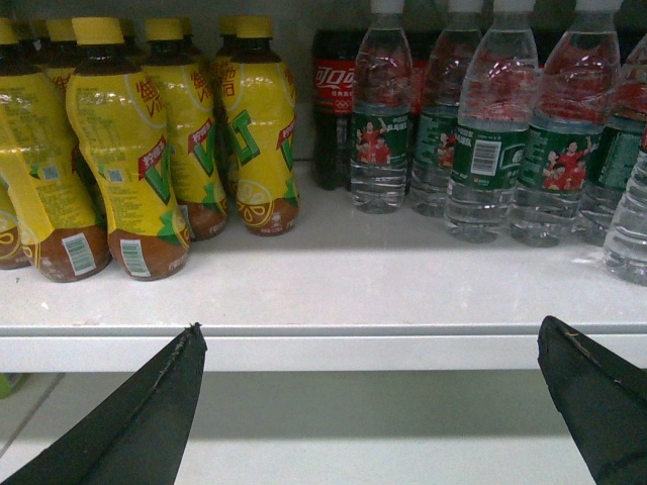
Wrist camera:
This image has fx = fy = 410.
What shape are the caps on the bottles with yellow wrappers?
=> They are short, round cylinders.
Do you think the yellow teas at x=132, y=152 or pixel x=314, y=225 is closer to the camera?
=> The yellow teas at x=132, y=152.
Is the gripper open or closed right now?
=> The gripper is open, with its two fingers wide apart.
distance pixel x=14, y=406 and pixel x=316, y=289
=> Approximately 472 millimeters.
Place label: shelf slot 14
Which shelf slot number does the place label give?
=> The label gives shelf slot 14.
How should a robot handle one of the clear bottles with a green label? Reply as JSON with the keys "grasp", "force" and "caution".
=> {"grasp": "around the middle of the bottle from the front, keeping it upright", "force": "gentle but firm", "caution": "thin plastic can dent, and nearby bottles could be knocked over"}
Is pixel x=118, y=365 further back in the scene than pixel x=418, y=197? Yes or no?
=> No.
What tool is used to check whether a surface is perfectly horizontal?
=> A spirit level
